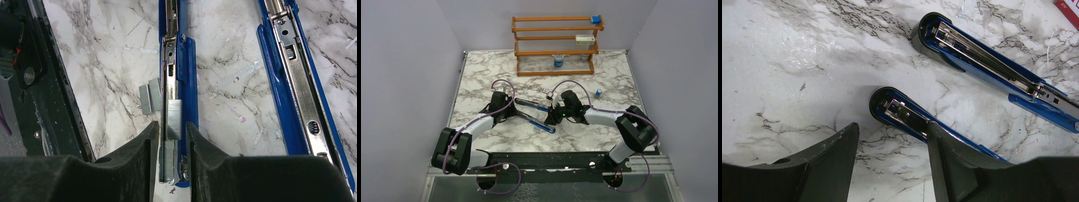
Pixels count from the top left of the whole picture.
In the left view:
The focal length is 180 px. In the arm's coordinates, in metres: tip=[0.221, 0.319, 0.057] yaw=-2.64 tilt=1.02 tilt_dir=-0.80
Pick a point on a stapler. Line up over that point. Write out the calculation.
Stapler: at (190, 71)
Spot straight below the gripper: (179, 124)
Offset right in the picture: about 0.005 m
Offset up in the picture: about 0.050 m
Picture right, in the arm's axes = (cos(yaw), sin(yaw)) = (cos(-2.64), sin(-2.64)) = (-0.877, -0.481)
Picture up, in the arm's axes = (-sin(yaw), cos(yaw)) = (0.481, -0.877)
Move = offset right * picture right + offset up * picture up = 0.005 * (-0.877, -0.481) + 0.050 * (0.481, -0.877) = (0.020, -0.046) m
New position = tip + move = (0.221, 0.319) + (0.020, -0.046) = (0.241, 0.273) m
Length of the move = sqrt(0.020^2 + (-0.046)^2) = 0.050 m
Lined up to begin with (within 0.02 m)? 0.050 >= 0.02, so no
